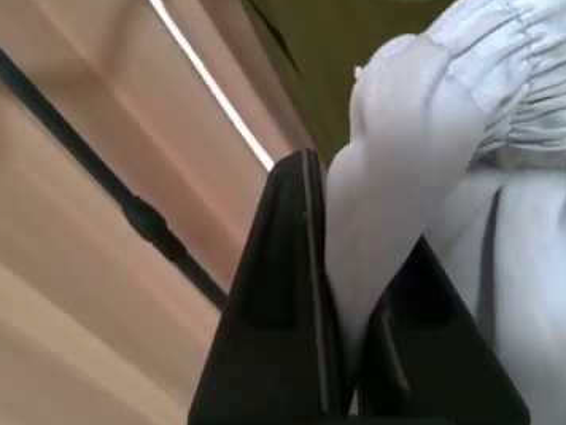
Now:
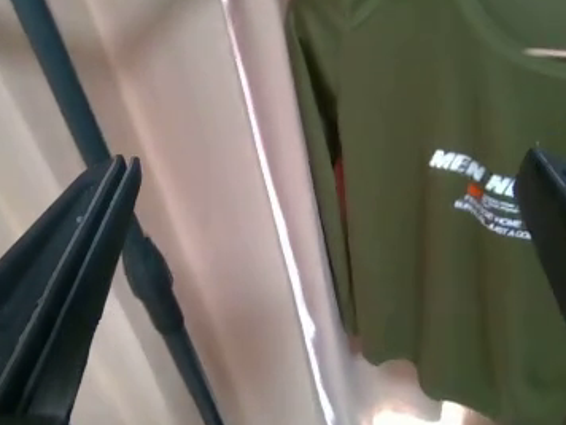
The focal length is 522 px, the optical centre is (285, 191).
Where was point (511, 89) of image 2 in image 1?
[377, 16]
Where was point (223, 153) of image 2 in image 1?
[203, 121]
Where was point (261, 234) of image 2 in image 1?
[257, 177]
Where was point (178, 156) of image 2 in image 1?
[174, 133]
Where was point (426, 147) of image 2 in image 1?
[347, 75]
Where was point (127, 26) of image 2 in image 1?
[100, 47]
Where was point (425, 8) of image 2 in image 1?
out of view
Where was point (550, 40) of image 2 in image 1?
out of view
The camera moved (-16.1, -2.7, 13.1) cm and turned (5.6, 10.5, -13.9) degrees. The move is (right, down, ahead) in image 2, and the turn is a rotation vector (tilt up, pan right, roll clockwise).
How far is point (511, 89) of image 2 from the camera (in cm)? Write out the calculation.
In image 1: (377, 16)
Lens distortion: small
With the camera's turn undone = (377, 16) rotated by (-5.6, -10.5, 13.9) degrees = (312, 88)
Parallax in x = 312 - 511 = -199 px
Pixels from centre = 312 - 285 = 27 px
Depth = (focal length · move right - pixels from centre · move ahead) / parallax = (522 · (-16.1) - 27 · 13.1) / (-199) = (-8404.2 - 353.7) / (-199) = -8757.9 / (-199) = 44.0 cm
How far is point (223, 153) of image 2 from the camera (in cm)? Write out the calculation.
In image 1: (203, 121)
Lens distortion: small
With the camera's turn undone = (203, 121) rotated by (-5.6, -10.5, 13.9) degrees = (117, 140)
Parallax in x = 117 - 223 = -106 px
Pixels from centre = 117 - 285 = -168 px
Depth = (focal length · move right - pixels from centre · move ahead) / parallax = (522 · (-16.1) - (-168) · 13.1) / (-106) = (-8404.2 - (-2200.8)) / (-106) = -6203.4 / (-106) = 58.5 cm
